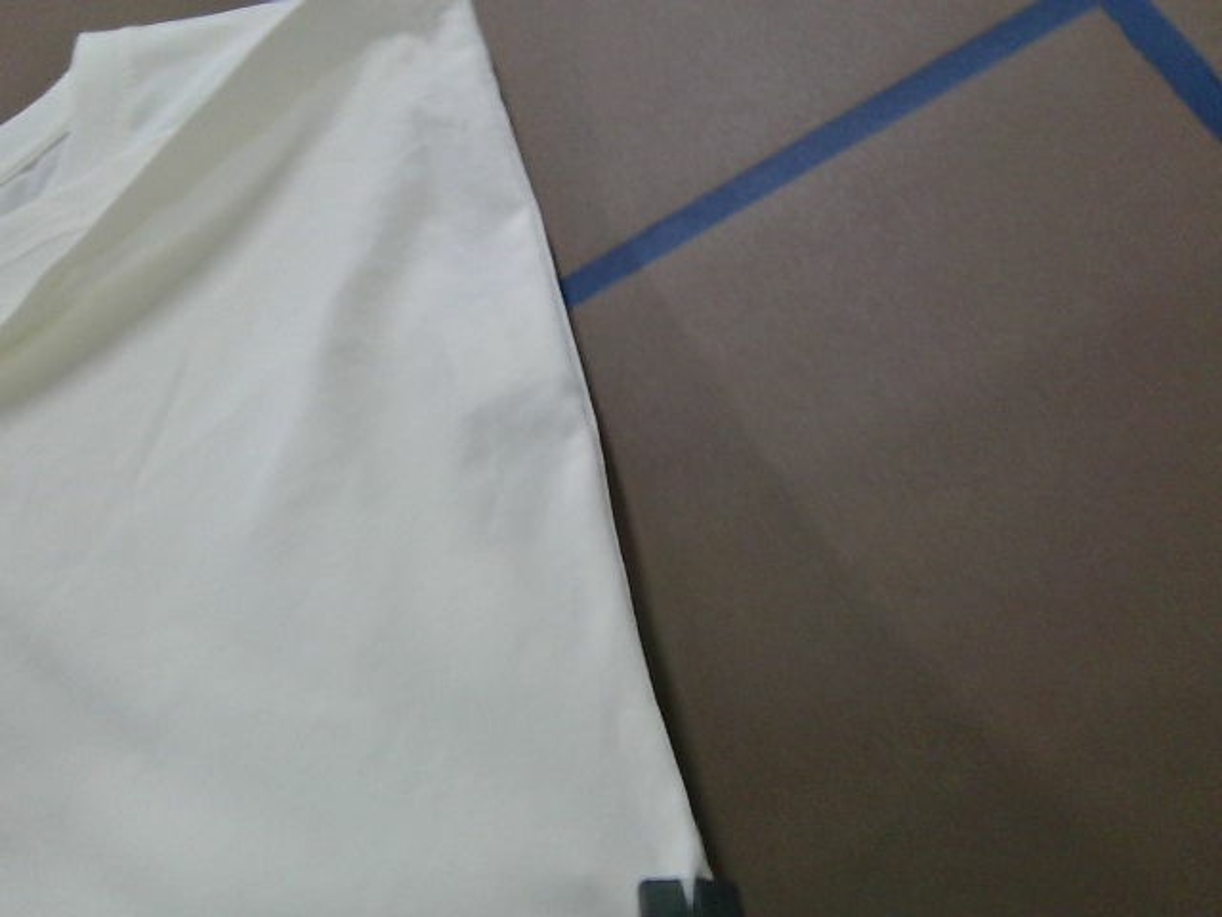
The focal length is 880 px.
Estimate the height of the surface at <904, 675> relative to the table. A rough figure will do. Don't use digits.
zero centimetres
